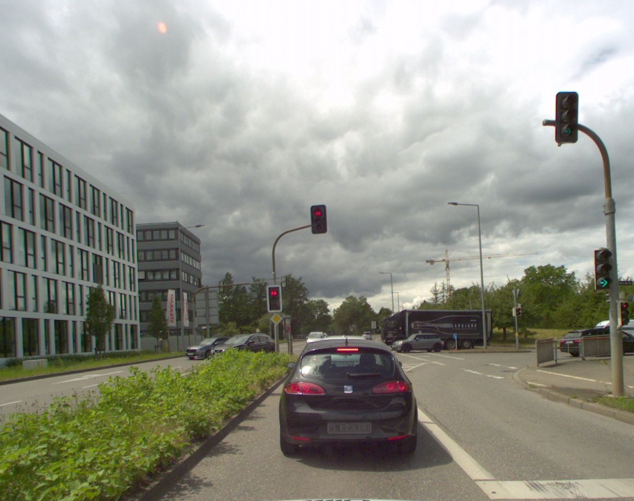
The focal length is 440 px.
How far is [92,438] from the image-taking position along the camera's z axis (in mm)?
4210

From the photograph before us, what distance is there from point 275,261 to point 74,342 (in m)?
31.3

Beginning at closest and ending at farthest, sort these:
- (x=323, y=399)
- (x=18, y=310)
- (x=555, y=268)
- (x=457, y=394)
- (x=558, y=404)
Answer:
(x=323, y=399) → (x=558, y=404) → (x=457, y=394) → (x=18, y=310) → (x=555, y=268)

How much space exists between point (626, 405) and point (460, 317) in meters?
31.2

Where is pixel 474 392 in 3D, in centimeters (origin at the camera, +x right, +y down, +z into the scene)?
(396, 350, 1059)

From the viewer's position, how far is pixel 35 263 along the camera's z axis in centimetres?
3729

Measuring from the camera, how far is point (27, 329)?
3502 cm

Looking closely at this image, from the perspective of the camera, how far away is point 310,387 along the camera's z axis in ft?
16.6

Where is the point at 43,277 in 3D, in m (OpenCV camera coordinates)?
(-22.91, 2.41, 37.94)

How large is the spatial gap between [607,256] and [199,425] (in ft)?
27.7

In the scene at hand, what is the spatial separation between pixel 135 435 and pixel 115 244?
2021 inches

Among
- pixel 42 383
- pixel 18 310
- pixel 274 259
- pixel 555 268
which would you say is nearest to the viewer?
pixel 42 383

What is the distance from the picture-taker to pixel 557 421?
6.87m

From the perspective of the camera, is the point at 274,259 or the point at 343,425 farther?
the point at 274,259

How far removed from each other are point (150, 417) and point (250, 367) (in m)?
6.20

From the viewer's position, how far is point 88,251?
4585 cm

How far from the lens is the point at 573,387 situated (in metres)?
9.99

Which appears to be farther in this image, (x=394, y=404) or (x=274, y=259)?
(x=274, y=259)

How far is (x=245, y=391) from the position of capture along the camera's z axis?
29.0 feet

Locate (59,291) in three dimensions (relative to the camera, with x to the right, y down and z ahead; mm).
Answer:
(-22803, 3723, 39821)

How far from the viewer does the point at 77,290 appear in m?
42.9

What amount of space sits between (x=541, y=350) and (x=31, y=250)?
38398 millimetres

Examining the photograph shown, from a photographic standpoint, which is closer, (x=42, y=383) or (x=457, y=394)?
(x=457, y=394)
